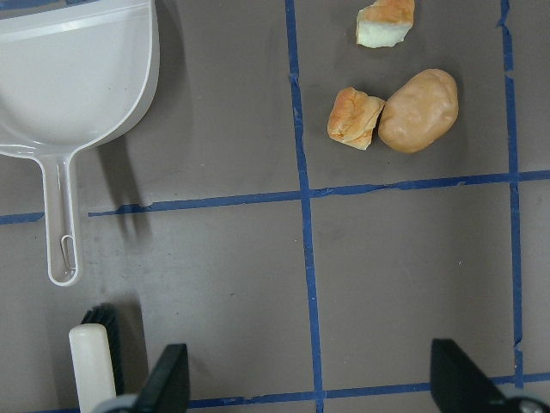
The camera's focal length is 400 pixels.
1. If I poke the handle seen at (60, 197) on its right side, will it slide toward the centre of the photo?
no
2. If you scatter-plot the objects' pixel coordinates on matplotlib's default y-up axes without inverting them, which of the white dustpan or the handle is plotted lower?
the white dustpan
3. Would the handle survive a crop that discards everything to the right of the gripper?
yes
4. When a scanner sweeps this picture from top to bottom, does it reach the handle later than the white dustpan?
yes
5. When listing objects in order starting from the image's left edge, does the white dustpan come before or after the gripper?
before
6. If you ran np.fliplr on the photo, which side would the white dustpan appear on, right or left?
right
